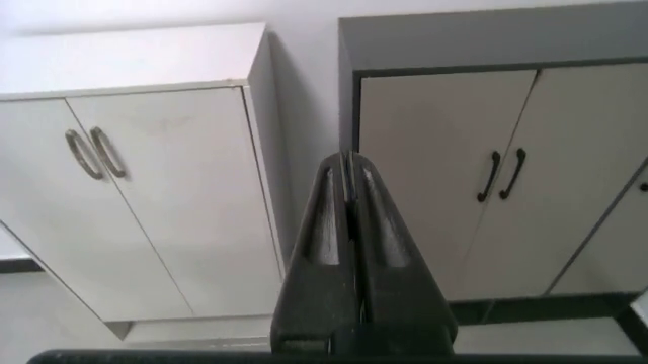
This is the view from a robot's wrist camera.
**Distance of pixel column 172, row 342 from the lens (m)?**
1.006 m

